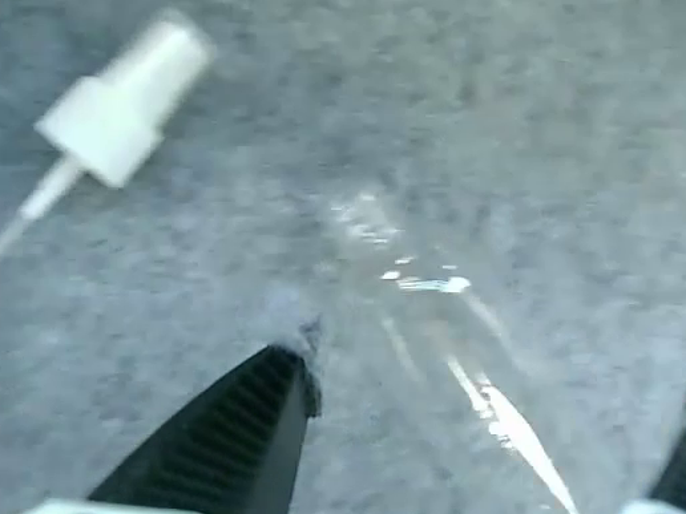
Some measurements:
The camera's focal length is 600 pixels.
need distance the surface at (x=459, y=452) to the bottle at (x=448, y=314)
around 0.046 m
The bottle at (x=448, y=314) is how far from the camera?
around 0.185 m
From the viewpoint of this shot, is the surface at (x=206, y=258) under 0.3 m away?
yep
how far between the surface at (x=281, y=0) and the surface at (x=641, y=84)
around 0.116 m
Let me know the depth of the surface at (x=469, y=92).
around 0.177 m
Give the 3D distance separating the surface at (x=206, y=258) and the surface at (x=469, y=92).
around 0.091 m
